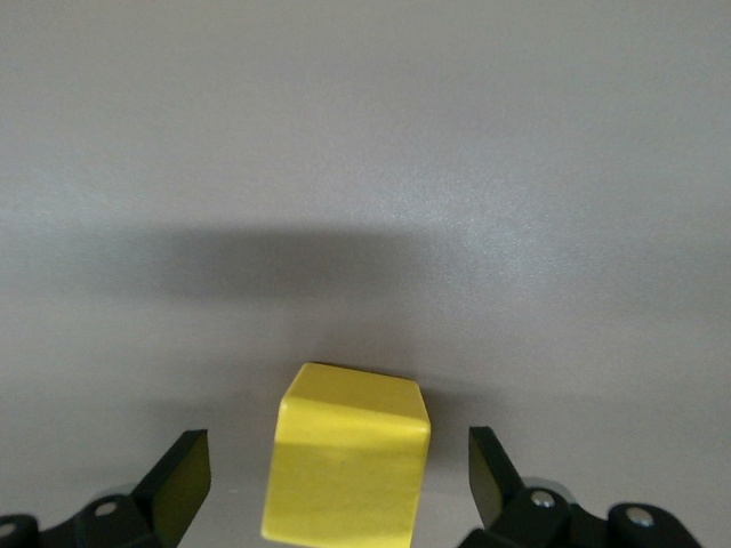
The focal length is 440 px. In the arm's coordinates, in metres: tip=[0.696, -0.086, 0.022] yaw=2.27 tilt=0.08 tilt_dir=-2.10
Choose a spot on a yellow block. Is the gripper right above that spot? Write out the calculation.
Yellow block: at (348, 470)
Where the gripper would land: (339, 436)
Error right in the image: about 0.005 m
Error up in the image: about -0.005 m
Image right, in the arm's axes = (cos(yaw), sin(yaw)) = (cos(2.27), sin(2.27)) = (-0.644, 0.765)
Image up, in the arm's axes = (-sin(yaw), cos(yaw)) = (-0.765, -0.644)
Move = error right * image right + error up * image up = 0.005 * (-0.644, 0.765) + (-0.005) * (-0.765, -0.644) = (0.001, 0.007) m
Target = tip + move = (0.696, -0.086) + (0.001, 0.007) = (0.697, -0.079) m
Length of the move = sqrt(0.001^2 + 0.007^2) = 0.007 m
Lined up (within 0.02 m)? 0.007 < 0.02, so yes
